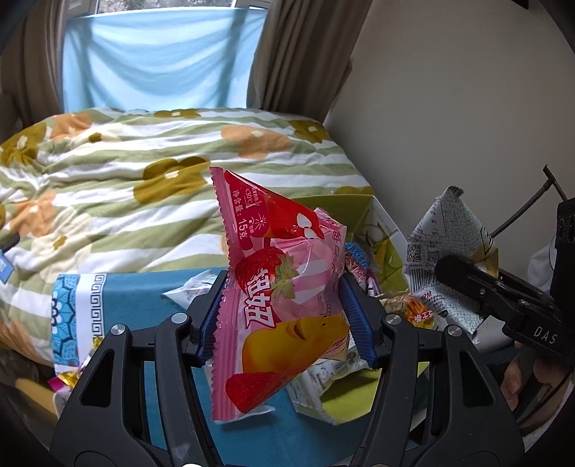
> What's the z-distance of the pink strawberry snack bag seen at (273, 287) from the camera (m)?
0.085m
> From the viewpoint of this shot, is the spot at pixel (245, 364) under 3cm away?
Nope
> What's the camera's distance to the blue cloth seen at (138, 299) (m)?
0.279m
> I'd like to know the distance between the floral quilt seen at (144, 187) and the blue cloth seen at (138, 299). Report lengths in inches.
18.6in
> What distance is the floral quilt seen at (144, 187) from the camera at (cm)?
61.5cm
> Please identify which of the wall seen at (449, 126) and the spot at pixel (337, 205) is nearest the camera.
The spot at pixel (337, 205)
